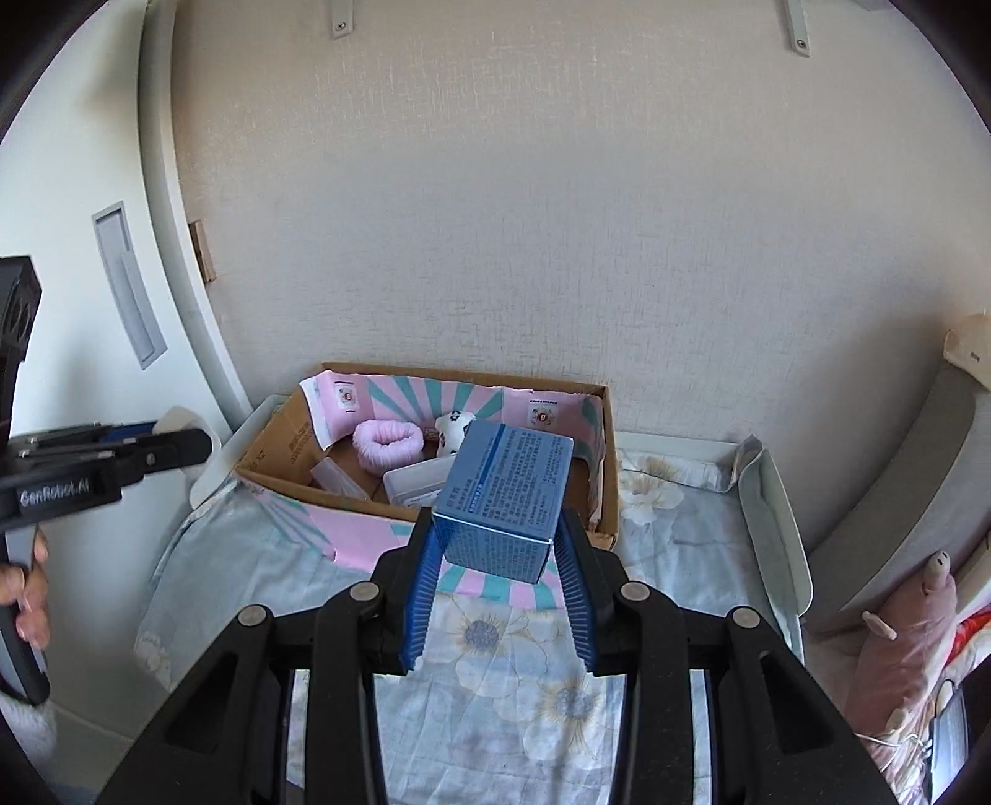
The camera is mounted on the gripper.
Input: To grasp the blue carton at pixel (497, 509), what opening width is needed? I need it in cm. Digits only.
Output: 3.3
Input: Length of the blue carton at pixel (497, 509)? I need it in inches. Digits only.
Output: 1.9
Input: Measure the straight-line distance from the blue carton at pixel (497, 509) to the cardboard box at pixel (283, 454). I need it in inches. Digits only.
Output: 12.3
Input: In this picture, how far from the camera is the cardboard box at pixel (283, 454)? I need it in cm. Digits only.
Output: 33.3
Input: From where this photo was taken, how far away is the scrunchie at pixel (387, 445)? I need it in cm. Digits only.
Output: 36.5
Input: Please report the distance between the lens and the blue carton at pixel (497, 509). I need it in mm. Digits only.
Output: 103
